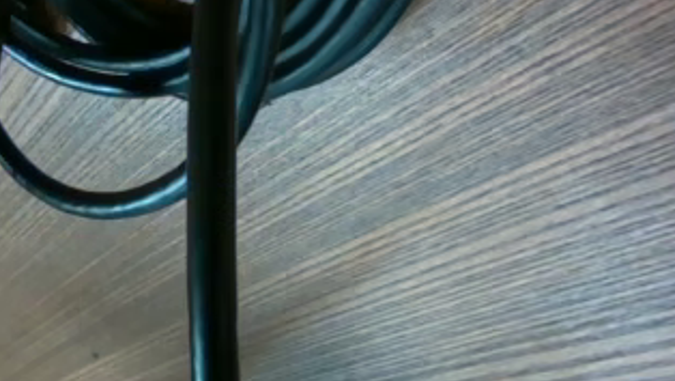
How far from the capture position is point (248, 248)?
200mm

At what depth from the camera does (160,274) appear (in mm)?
222

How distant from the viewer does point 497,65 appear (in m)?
0.145

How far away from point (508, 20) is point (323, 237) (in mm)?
74

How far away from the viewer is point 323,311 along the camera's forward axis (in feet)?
0.663

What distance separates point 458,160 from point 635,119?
0.113 feet

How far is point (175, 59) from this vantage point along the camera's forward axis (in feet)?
0.494

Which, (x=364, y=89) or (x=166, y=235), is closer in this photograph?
(x=364, y=89)

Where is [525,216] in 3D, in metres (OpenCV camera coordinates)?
(0.040, 0.006, 0.161)

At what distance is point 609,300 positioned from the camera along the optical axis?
6.50 inches

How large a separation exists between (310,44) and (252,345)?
119 millimetres

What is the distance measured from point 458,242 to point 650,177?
0.140ft

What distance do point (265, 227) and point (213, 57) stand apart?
11.6cm

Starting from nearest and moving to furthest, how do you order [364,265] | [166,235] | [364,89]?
[364,89] → [364,265] → [166,235]

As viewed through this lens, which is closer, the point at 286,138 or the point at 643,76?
the point at 643,76

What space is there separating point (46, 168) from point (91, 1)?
0.262 ft

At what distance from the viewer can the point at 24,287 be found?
263 mm

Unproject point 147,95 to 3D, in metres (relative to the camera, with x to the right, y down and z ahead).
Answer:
(-0.044, -0.022, 0.158)

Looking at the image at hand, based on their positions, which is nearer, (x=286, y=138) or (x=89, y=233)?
(x=286, y=138)

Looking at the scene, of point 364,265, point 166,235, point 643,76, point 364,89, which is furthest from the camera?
point 166,235

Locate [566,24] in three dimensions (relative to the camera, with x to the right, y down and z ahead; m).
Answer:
(0.040, -0.030, 0.136)

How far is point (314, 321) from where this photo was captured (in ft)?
0.677

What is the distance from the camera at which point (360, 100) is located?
0.160 meters
